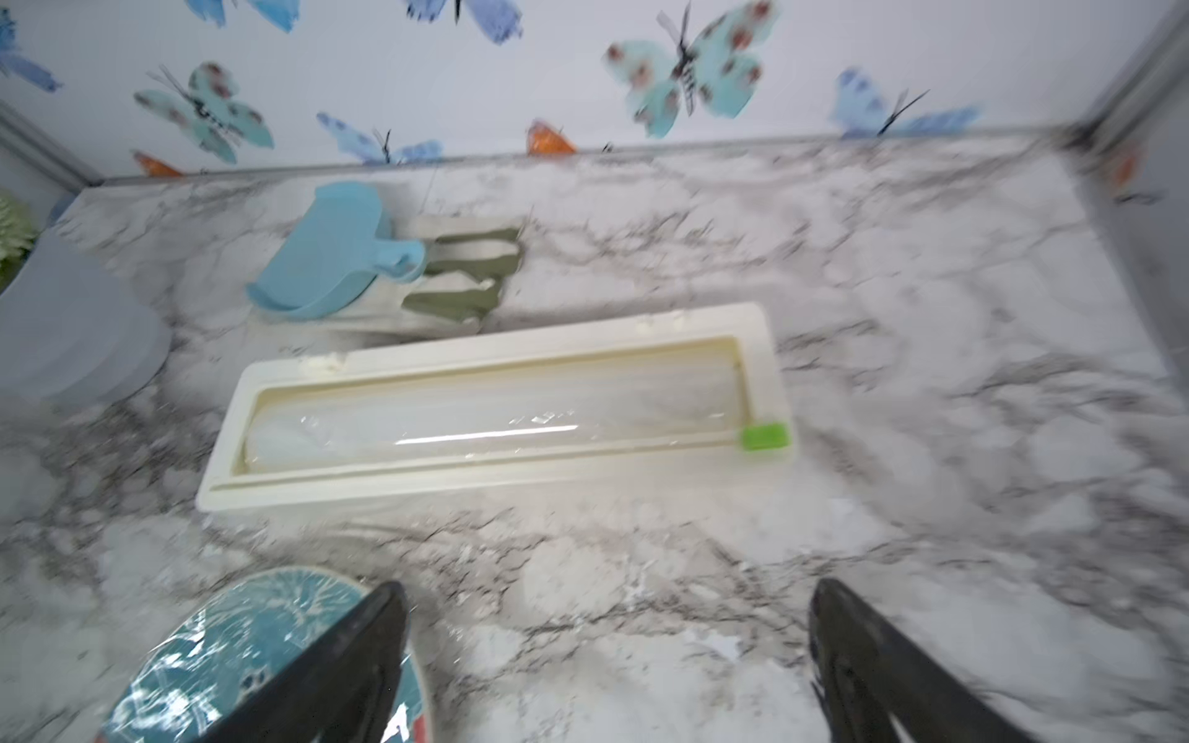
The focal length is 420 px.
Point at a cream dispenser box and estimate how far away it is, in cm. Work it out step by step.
Location: (503, 360)
Edges: (213, 450), (782, 383)
Apparent size = sqrt((782 - 213)^2 + (450 - 383)^2) = 573 px
True size: about 33.7 cm
Distance = focal length * true size / apparent size = 420 * 33.7 / 573 = 24.7 cm
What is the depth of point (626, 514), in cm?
28.0
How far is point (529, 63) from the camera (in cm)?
39.9
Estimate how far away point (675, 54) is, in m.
0.38
